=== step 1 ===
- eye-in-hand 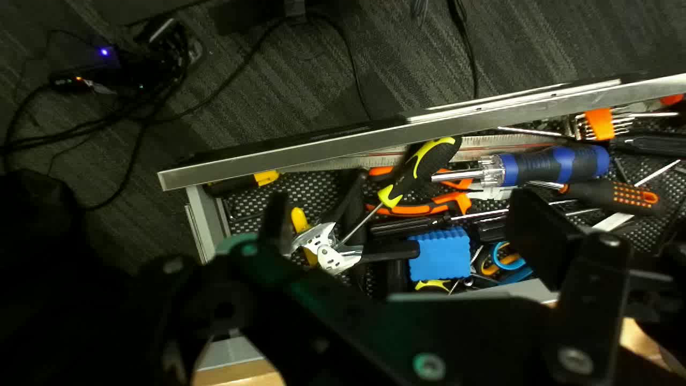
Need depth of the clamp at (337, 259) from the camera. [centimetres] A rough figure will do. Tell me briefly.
Depth: 43 centimetres.
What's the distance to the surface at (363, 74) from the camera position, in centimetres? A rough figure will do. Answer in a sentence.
I'd estimate 110 centimetres.
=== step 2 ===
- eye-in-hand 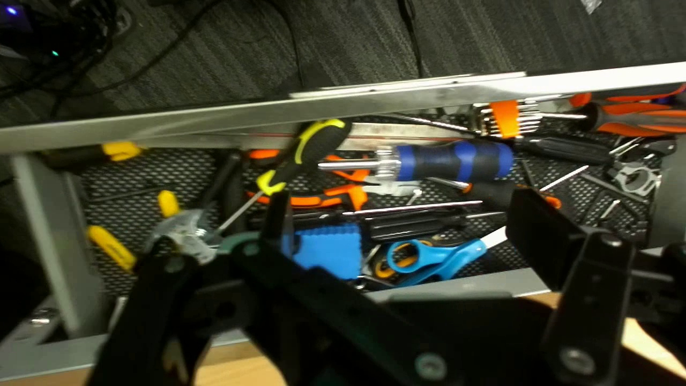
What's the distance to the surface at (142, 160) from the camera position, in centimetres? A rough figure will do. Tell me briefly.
Roughly 39 centimetres from the viewpoint.
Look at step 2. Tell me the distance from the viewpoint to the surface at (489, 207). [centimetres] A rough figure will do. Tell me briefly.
Looks like 45 centimetres.
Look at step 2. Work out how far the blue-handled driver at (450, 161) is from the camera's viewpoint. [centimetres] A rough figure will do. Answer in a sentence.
I'd say 41 centimetres.
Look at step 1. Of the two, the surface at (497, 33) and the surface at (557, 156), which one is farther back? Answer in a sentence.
The surface at (497, 33) is the farther one.
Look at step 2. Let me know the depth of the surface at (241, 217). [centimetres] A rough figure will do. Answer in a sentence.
The surface at (241, 217) sits about 40 centimetres away.
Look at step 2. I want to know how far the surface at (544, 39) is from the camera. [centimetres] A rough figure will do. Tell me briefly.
Approximately 110 centimetres.
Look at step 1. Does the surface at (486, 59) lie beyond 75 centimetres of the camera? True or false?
True
